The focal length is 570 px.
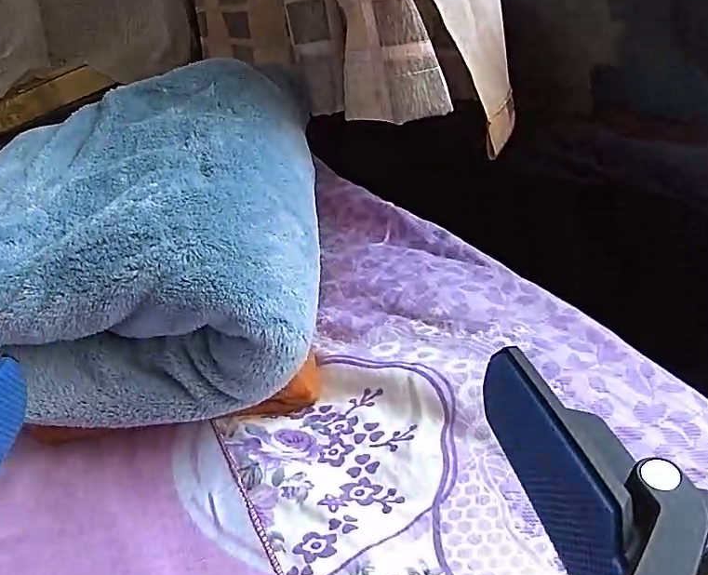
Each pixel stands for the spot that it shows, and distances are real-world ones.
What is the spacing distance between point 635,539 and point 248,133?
273mm

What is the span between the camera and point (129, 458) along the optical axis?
0.242m

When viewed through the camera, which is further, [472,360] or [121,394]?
[472,360]

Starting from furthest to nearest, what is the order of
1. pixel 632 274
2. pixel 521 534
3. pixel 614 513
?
1. pixel 632 274
2. pixel 521 534
3. pixel 614 513

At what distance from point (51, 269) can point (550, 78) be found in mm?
408

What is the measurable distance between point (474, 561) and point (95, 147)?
274mm

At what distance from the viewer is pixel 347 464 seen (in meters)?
0.232

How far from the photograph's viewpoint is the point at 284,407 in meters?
0.263

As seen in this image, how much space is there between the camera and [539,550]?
0.179 m

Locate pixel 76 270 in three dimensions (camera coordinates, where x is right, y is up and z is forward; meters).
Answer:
(-0.110, 0.004, 0.210)

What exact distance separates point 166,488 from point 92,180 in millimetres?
157

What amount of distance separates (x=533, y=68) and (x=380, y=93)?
19.8 centimetres

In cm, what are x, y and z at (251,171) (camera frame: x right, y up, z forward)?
(-4.8, 5.5, 26.5)

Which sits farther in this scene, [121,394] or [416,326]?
[416,326]

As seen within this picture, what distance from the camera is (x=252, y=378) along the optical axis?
0.225 m

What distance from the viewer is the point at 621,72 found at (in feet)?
1.297

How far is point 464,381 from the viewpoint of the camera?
25.0 centimetres

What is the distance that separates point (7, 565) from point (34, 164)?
0.208 meters

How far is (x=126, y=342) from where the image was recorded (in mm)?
237

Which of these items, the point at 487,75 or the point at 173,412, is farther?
the point at 487,75

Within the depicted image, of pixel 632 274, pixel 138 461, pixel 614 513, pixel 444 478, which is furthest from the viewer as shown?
pixel 632 274

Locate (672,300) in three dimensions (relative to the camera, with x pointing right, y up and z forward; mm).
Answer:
(293, -22, 469)

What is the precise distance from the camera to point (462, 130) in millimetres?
425
